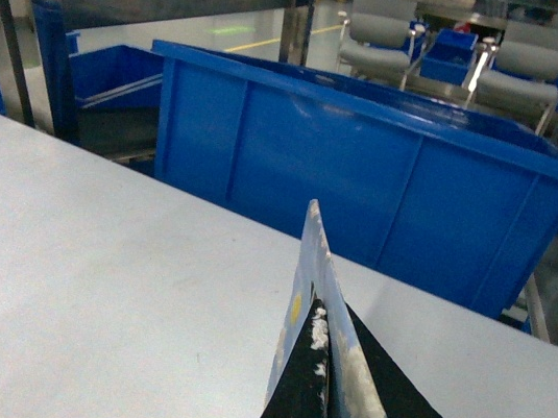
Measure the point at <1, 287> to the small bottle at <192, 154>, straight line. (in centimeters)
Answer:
Small bottle not visible
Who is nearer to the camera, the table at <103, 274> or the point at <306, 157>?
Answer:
table at <103, 274>
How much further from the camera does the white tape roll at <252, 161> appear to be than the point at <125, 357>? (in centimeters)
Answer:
Not found
